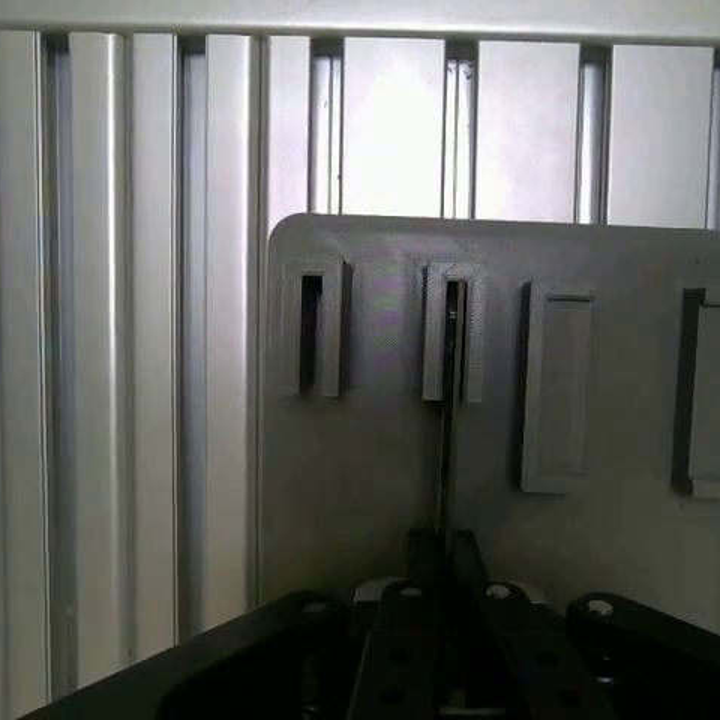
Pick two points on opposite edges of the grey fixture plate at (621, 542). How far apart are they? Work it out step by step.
Actual size ≈ 10.8 cm
Edges: (566, 598), (582, 227)
Size in pixels = √((582 − 566)² + (598 − 227)²) = 371 px
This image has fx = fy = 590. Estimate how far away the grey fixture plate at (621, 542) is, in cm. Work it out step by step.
Distance = focal length × actual size / size in pixels = 590 × 10.8 / 371 = 17.2 cm
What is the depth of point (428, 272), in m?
0.152
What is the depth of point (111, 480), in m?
0.179
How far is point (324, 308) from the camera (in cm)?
15.0
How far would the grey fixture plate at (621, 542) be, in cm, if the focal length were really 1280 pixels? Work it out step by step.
Distance = focal length × actual size / size in pixels = 1280 × 10.8 / 371 = 37.3 cm
